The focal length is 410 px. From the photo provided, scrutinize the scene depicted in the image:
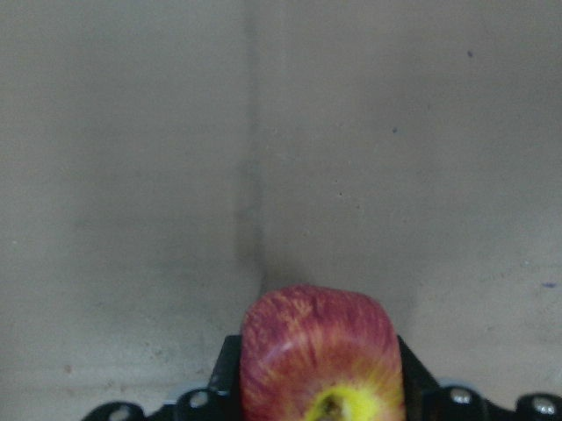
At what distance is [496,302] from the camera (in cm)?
18.3

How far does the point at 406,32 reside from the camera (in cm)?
17.5

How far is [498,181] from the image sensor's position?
180 millimetres

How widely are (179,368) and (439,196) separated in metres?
0.136

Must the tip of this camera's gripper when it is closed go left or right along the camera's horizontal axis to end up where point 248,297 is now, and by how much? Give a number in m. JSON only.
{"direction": "left", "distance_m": 0.027}

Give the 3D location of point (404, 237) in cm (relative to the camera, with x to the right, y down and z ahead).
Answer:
(5.2, 1.3, 17.8)

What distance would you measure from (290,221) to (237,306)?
0.043 m

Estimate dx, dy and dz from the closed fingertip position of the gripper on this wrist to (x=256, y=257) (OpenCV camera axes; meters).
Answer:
(-0.023, -0.039, 0.015)

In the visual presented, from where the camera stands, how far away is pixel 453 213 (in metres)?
0.179

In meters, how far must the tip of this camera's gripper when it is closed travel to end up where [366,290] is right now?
0.039

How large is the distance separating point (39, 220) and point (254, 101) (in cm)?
10.2

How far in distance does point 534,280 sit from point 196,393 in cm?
15.6

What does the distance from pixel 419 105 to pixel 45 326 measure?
18.6cm

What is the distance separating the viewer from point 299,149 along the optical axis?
0.174 m

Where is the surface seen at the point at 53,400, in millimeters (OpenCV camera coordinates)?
(-99, 82, 172)

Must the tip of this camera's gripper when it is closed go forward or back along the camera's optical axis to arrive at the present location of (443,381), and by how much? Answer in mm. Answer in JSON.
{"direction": "forward", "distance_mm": 22}

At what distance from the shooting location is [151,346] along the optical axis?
173 millimetres

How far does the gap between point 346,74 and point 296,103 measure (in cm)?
2.5

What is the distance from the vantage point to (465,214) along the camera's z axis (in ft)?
0.590

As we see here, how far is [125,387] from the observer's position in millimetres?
173

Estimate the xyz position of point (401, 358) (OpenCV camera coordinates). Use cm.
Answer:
(3.8, 5.0, 13.5)

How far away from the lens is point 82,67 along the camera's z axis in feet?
0.548
